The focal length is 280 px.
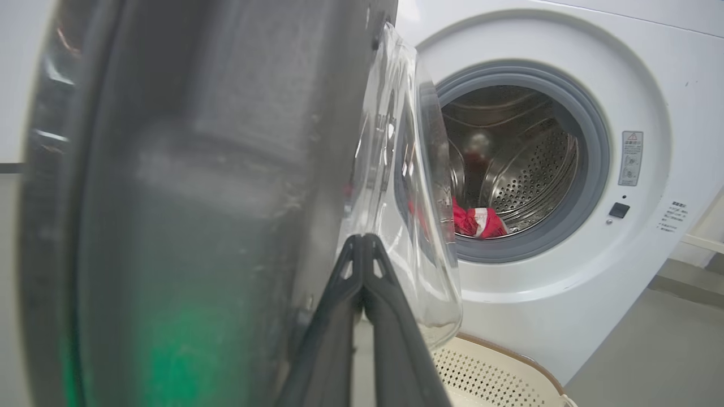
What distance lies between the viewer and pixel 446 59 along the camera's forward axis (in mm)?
422

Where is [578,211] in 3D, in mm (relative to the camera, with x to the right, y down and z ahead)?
(362, -16, 450)

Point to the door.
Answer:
(170, 198)

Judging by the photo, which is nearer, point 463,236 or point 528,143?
point 463,236

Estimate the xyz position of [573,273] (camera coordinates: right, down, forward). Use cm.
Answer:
(38.4, 9.6, 49.0)

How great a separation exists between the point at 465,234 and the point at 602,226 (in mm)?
233

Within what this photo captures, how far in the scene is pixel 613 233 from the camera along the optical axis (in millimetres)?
447

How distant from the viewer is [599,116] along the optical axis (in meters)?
0.393

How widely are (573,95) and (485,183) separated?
0.434 metres

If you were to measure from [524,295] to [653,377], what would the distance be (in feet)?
2.082

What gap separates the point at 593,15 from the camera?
335 millimetres

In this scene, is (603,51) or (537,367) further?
(537,367)

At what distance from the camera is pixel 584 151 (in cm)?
42.6

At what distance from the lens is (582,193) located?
43.9cm

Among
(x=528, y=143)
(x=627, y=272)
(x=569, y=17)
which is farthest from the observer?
(x=528, y=143)

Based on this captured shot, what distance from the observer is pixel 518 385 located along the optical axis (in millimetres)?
573

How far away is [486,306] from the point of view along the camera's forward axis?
0.554 meters

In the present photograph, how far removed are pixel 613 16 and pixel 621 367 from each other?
3.012 ft
